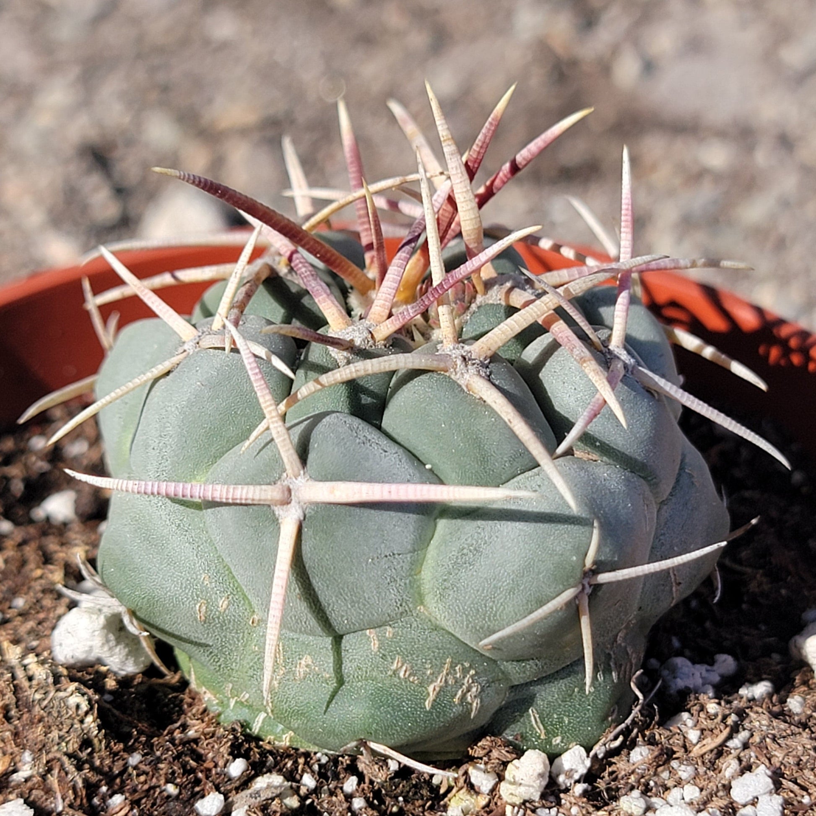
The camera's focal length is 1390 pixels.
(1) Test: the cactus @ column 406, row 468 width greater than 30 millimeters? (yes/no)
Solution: Yes.
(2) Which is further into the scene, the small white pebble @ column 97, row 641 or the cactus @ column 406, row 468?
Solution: The small white pebble.
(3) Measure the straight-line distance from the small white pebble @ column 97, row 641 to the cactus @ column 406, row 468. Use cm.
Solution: 4.2 centimeters.
